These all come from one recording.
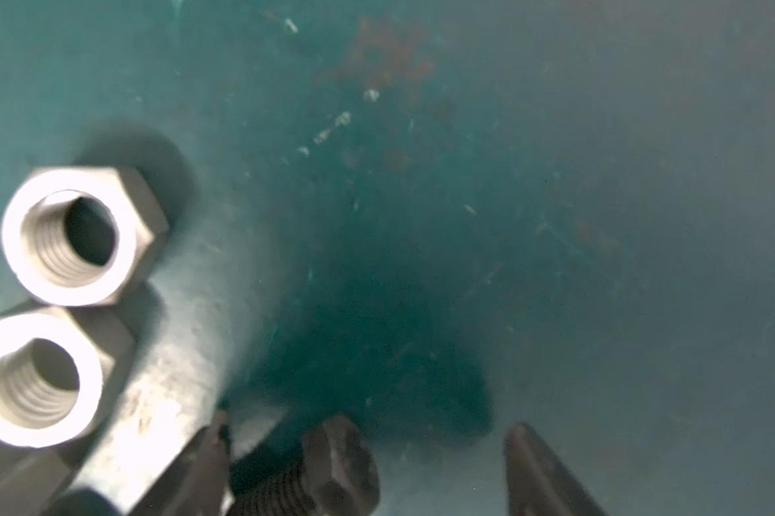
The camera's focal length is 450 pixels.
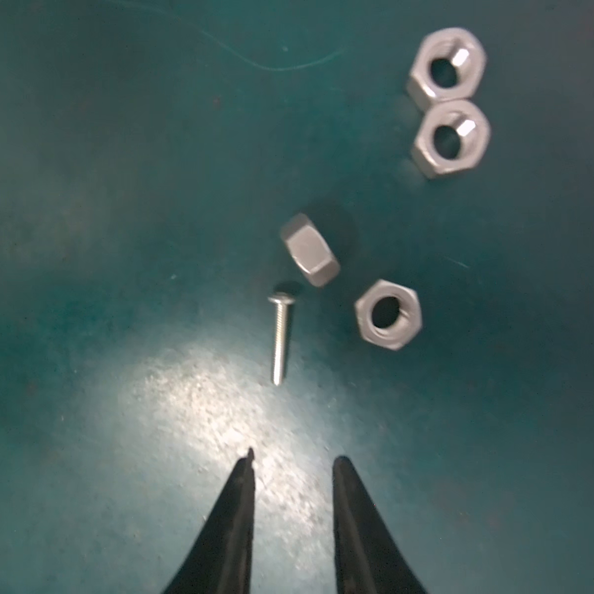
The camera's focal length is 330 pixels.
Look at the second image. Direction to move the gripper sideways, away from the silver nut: left.
